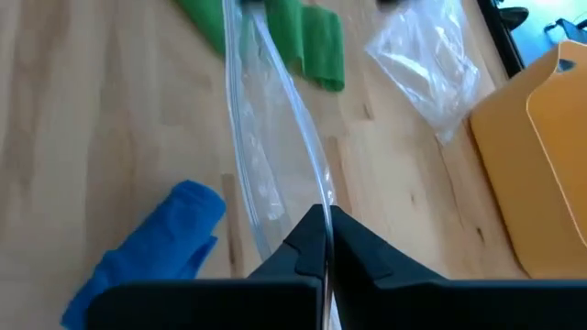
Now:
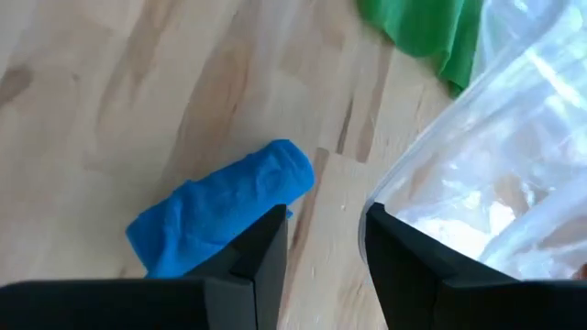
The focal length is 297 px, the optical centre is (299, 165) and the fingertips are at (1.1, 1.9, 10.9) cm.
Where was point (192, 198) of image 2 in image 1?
[115, 265]
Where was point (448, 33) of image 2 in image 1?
[295, 42]
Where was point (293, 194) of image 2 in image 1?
[209, 222]
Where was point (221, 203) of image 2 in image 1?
[143, 258]
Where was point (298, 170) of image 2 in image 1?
[204, 201]
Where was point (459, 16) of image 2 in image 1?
[300, 25]
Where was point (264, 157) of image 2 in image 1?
[170, 202]
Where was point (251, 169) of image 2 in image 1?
[161, 217]
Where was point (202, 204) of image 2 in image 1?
[126, 266]
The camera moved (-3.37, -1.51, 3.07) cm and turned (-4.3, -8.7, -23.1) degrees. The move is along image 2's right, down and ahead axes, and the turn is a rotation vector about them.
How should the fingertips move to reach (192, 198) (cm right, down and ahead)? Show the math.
In image 1: (115, 265)
Lens distortion: small
With the camera's turn undone = (115, 265) rotated by (4.3, 8.7, 23.1) degrees = (156, 171)
Disparity in x = 156 - 192 = -36 px
Pixels from centre = 156 - 299 = -143 px
Depth = (focal length * move right - pixels from centre * move ahead) / disparity = (297 * (-3.37) - (-143) * 3.07) / (-36) = (-1000.89 - (-439.01)) / (-36) = -561.88 / (-36) = 15.6 cm
Right of the camera = (x - centre x) * depth / focal length = (192 - 299) * 15.6 / 297 = -5.6 cm
Down from the camera = (y - centre y) * depth / focal length = (198 - 165) * 15.6 / 297 = 1.7 cm
From the fingertips = (right, down, depth) - fingertips = (-5.6, 1.7, 15.6) - (1.1, 1.9, 10.9) = (-6.7, -0.2, 4.7) cm
Between the fingers? no
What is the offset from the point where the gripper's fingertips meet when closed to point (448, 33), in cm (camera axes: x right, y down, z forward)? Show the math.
In image 1: (295, 42)
Lens distortion: small
With the camera's turn undone = (295, 42) rotated by (4.3, 8.7, 23.1) degrees = (396, 31)
Disparity in x = 396 - 448 = -52 px
Pixels from centre = 396 - 299 = 97 px
Depth = (focal length * move right - pixels from centre * move ahead) / disparity = (297 * (-3.37) - 97 * 3.07) / (-52) = (-1000.89 - 297.79) / (-52) = -1298.68 / (-52) = 25.0 cm
Right of the camera ≈ 12.8 cm
Down from the camera ≈ -11.3 cm
From the fingertips = (right, down, depth) - fingertips = (12.8, -11.3, 25.0) - (1.1, 1.9, 10.9) = (11.7, -13.2, 14.1) cm
Between the fingers? no
